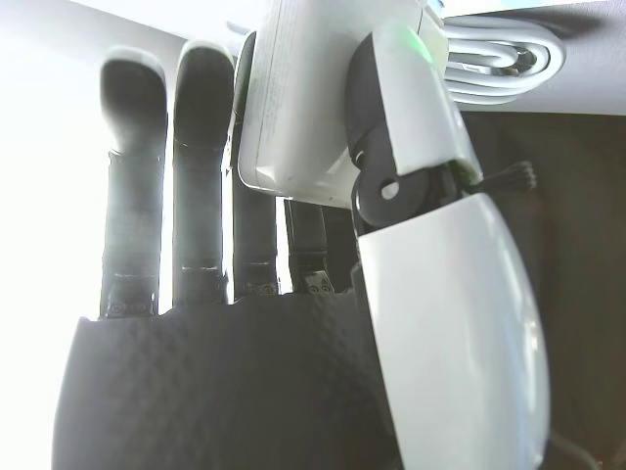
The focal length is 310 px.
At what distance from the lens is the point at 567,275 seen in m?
0.561

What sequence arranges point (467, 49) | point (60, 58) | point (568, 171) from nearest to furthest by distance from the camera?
point (467, 49) < point (60, 58) < point (568, 171)

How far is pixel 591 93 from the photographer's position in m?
0.351

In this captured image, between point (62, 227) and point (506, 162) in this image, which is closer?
point (62, 227)

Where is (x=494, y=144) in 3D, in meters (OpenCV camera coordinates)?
(0.337, -0.188, 0.575)

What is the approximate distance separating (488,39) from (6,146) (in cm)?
41.7

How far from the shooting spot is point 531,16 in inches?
7.83

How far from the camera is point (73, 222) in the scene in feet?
1.029

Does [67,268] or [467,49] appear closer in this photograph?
[467,49]

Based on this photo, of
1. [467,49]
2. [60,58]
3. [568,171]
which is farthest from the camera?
[568,171]

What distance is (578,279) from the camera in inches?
21.79

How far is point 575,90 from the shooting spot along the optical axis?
0.350 metres

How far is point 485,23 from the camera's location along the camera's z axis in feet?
0.647

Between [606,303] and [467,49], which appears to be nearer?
[467,49]

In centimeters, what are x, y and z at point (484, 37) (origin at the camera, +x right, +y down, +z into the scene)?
(11.3, -13.8, 20.0)

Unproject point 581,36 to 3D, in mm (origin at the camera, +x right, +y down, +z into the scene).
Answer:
(198, -155, 218)

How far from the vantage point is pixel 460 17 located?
0.198 meters

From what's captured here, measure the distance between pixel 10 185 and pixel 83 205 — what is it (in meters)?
0.061

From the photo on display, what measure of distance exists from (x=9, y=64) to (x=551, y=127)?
0.745 meters

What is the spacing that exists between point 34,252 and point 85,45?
213 millimetres

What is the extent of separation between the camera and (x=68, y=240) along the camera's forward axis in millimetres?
312

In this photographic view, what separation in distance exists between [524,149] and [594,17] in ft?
1.371

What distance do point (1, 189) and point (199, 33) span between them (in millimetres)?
249
